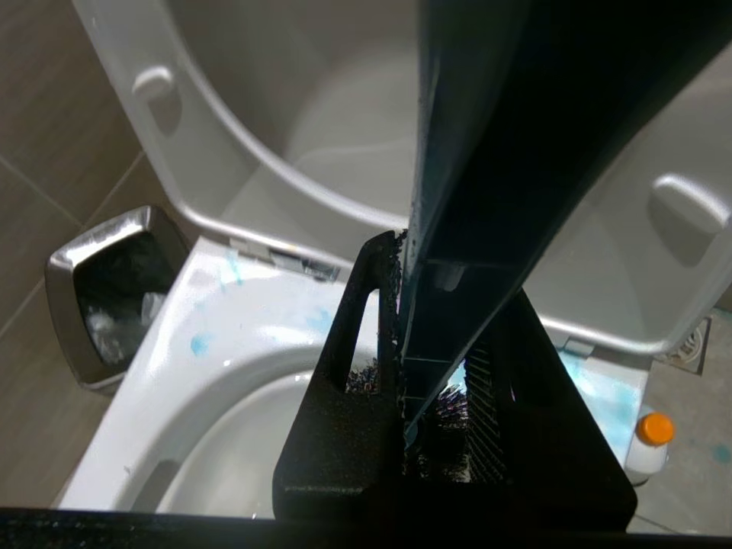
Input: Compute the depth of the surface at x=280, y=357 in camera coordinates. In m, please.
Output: Approx. 0.427 metres.
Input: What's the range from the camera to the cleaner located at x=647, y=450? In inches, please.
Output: Approx. 20.4 inches.
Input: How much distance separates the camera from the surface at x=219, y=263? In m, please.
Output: Approx. 0.459 metres.
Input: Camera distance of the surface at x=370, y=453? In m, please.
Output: Approx. 0.074 metres.
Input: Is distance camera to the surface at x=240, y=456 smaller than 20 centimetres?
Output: No.
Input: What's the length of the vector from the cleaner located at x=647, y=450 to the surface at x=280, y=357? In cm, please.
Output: Approx. 41.0 centimetres.
